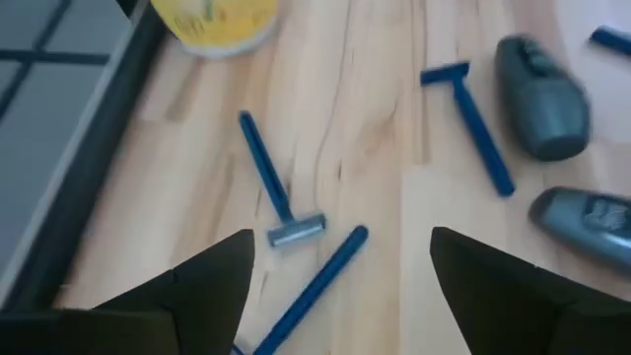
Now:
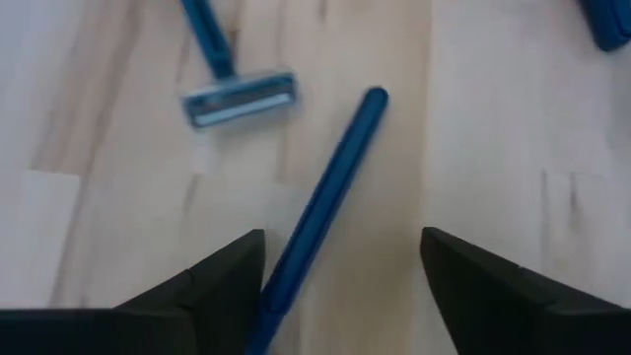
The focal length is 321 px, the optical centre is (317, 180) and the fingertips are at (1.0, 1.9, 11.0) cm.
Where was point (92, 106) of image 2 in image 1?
[205, 226]
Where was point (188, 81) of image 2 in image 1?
[263, 215]
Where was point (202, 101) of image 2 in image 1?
[276, 232]
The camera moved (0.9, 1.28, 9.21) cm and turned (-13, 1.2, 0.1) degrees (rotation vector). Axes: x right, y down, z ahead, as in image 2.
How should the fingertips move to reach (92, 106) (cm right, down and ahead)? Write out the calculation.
In image 1: (205, 226)
Lens distortion: small
Without the rotation = (205, 226) rotated by (13, -1.2, -0.1) degrees = (198, 153)
Parallax in x = 198 - 92 = 106 px
Pixels from centre = 198 - 317 = -119 px
Depth = (focal length * move right - pixels from centre * move ahead) / parallax = (321 * 0.9 - (-119) * 9.21) / 106 = (288.9 - (-1095.99)) / 106 = 1384.89 / 106 = 13.1 cm
Right of the camera = (x - centre x) * depth / focal length = (92 - 317) * 13.1 / 321 = -9.2 cm
Down from the camera = (y - centre y) * depth / focal length = (106 - 180) * 13.1 / 321 = -3.0 cm
Offset = (right, down, depth) - fingertips = (-9.2, -3.0, 13.1) - (1.0, 1.9, 11.0) = (-10.2, -4.9, 2.1) cm
Between the fingers? no
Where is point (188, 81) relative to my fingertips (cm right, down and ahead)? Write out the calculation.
In image 1: (263, 215)
Lens distortion: small
Without the rotation = (263, 215) rotated by (13, -1.2, -0.1) degrees = (256, 142)
Parallax in x = 256 - 188 = 68 px
Pixels from centre = 256 - 317 = -61 px
Depth = (focal length * move right - pixels from centre * move ahead) / parallax = (321 * 0.9 - (-61) * 9.21) / 68 = (288.9 - (-561.81)) / 68 = 850.71 / 68 = 12.5 cm
Right of the camera = (x - centre x) * depth / focal length = (188 - 317) * 12.5 / 321 = -5.0 cm
Down from the camera = (y - centre y) * depth / focal length = (81 - 180) * 12.5 / 321 = -3.9 cm
Offset = (right, down, depth) - fingertips = (-5.0, -3.9, 12.5) - (1.0, 1.9, 11.0) = (-6.0, -5.8, 1.5) cm
Between the fingers? no
